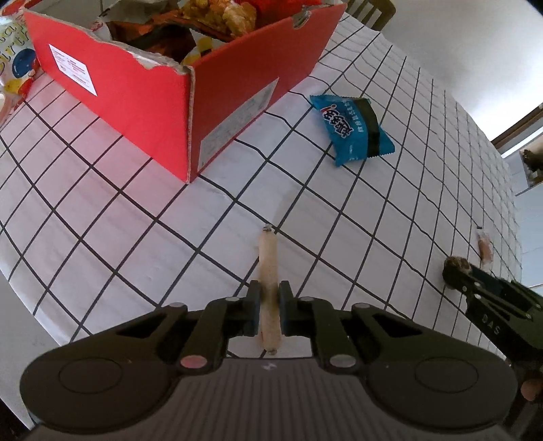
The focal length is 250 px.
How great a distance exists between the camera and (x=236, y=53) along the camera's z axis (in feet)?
0.338

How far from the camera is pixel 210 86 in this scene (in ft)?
0.348

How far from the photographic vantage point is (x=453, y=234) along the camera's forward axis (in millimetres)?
249

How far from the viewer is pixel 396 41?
2.591 feet

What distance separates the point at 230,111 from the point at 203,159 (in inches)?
1.53

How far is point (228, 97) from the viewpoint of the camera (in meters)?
0.132

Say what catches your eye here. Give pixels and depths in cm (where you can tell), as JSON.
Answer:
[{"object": "red cardboard box", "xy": [142, 98], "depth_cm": 11.2}, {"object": "blue snack packet", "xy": [353, 129], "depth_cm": 20.7}, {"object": "colourful bag", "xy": [13, 64]}, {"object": "pale sausage stick", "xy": [267, 265]}]

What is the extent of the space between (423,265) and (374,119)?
14.9 cm

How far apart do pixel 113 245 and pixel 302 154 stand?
17.0 centimetres

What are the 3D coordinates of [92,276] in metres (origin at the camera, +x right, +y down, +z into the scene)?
(-0.119, 0.035, 0.140)

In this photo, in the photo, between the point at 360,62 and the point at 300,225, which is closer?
the point at 300,225

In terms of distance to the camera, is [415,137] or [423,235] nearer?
[423,235]

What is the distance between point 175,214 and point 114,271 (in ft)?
0.195

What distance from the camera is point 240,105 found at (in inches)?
6.24

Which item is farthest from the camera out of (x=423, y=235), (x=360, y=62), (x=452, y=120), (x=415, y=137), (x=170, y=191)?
(x=452, y=120)

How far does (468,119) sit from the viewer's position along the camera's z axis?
393 mm

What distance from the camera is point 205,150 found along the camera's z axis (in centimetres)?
16.0

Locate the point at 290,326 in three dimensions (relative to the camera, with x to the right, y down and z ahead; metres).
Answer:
(0.009, 0.040, 0.093)
